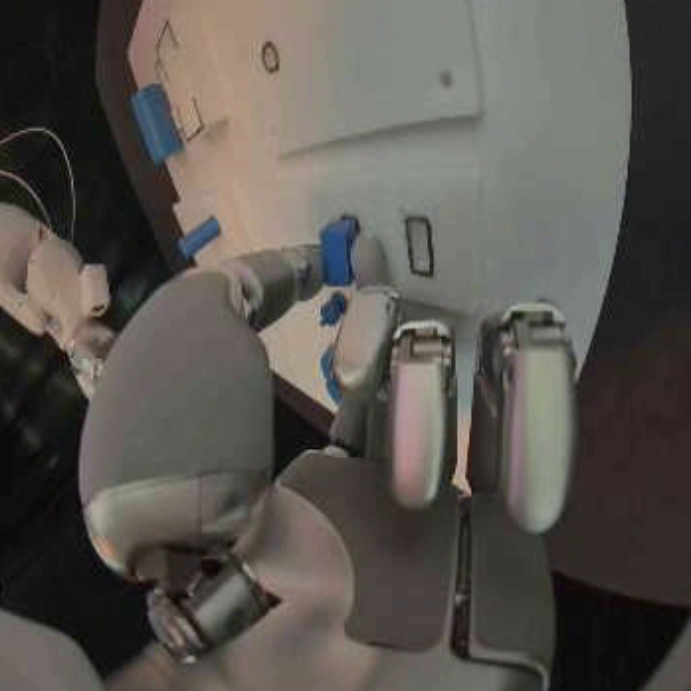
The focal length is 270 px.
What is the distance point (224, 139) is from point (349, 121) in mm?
113

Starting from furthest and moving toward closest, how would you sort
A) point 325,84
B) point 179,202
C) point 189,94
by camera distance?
point 179,202
point 189,94
point 325,84

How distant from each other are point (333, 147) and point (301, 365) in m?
0.205

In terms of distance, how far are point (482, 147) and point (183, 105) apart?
0.191 metres

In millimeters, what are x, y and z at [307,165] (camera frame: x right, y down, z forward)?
(-19, -76, 126)

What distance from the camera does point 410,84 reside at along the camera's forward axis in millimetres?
73

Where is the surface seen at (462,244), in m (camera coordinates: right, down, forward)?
(0.048, -0.031, 0.099)

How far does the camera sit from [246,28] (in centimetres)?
8.7

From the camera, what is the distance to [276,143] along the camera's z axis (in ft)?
0.402

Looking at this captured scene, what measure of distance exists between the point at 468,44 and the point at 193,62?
0.161 meters

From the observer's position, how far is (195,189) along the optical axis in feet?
0.712

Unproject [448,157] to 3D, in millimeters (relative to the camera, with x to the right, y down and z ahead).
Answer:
(41, -55, 87)

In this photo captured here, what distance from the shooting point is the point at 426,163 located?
9.2 cm

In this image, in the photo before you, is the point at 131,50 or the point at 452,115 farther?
the point at 131,50

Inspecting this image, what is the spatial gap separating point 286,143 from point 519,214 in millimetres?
113

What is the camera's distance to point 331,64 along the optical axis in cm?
8.2

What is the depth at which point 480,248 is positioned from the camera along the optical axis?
9.9 centimetres

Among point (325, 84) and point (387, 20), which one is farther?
point (325, 84)

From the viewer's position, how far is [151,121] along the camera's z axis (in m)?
0.158

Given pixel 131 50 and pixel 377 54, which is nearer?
pixel 377 54

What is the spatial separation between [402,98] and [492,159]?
37mm

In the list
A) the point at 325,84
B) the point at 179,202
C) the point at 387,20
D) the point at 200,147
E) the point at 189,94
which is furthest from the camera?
the point at 179,202

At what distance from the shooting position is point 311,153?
0.120 m
